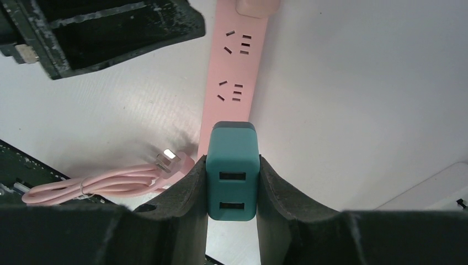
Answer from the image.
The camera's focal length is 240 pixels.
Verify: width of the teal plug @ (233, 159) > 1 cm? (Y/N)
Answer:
Y
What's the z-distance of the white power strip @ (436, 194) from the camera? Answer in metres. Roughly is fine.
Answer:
0.24
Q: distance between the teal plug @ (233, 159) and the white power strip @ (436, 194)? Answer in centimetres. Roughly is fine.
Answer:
24
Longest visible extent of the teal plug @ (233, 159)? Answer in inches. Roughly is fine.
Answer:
2
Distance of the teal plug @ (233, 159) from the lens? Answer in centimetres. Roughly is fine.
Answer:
12
